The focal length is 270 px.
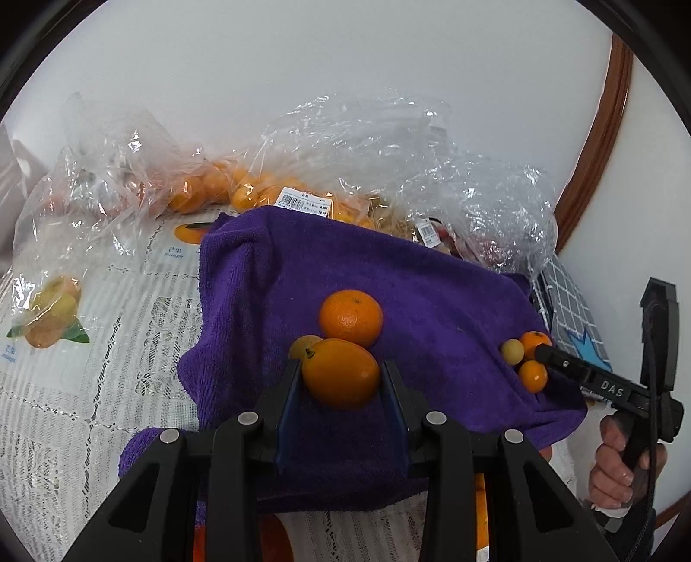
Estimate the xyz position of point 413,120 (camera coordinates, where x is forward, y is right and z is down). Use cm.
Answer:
(30.7, 10.3, -25.5)

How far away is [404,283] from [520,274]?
0.196 meters

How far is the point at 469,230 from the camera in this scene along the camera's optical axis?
13.33 inches

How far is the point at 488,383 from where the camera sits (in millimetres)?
197

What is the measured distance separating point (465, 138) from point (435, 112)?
0.079 meters

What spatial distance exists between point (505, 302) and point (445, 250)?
103 mm

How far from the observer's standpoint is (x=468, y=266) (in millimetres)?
284

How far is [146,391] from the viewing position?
10.9cm

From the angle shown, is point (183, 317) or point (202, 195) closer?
point (183, 317)

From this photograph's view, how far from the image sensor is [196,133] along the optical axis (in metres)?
0.264

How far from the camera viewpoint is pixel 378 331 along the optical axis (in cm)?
17.3

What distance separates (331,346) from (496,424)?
0.511ft

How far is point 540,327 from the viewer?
0.253m

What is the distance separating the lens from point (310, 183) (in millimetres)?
280

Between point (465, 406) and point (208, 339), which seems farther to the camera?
point (465, 406)

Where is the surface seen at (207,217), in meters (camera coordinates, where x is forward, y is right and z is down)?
(0.239, -0.137, -0.085)

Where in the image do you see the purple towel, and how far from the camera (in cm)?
[432,294], 26.2 cm

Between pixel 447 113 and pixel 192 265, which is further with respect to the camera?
pixel 447 113

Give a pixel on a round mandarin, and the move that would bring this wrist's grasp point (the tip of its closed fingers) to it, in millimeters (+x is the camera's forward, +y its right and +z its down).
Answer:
[351,317], offset (32, 6, -23)

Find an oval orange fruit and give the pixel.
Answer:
(340, 372)
